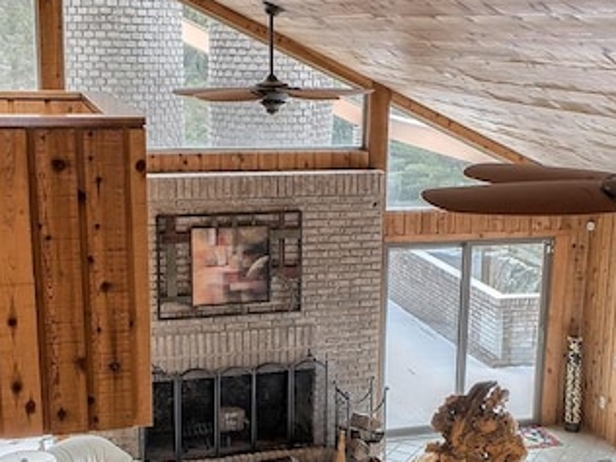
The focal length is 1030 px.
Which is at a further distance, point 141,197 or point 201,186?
point 201,186

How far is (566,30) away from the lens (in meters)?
4.02

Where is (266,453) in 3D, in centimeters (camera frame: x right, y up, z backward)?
(-37, -198, -908)

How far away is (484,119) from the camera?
25.7ft

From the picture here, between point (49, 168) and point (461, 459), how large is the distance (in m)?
5.11

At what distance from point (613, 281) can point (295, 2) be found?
469 cm

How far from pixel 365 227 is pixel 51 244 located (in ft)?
20.1

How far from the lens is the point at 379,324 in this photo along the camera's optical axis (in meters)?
9.43

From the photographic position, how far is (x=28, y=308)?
3190mm

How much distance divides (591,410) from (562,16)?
699 cm

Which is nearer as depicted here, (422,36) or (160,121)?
(422,36)

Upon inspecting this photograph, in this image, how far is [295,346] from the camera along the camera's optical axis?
29.9 feet

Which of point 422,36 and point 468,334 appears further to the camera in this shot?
point 468,334

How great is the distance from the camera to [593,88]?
485 cm

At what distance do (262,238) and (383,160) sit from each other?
1341 mm

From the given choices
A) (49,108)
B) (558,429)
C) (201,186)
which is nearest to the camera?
(49,108)

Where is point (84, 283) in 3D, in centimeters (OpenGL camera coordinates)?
(-70, -17, -324)

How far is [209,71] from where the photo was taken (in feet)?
28.8

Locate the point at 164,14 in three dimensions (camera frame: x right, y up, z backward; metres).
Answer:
(-1.18, 1.79, -8.63)

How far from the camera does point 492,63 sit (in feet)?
17.8

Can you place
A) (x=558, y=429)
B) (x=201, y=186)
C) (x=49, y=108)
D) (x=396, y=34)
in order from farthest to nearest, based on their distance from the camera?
(x=558, y=429), (x=201, y=186), (x=396, y=34), (x=49, y=108)

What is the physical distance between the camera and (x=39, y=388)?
128 inches

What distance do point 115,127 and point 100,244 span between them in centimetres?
36
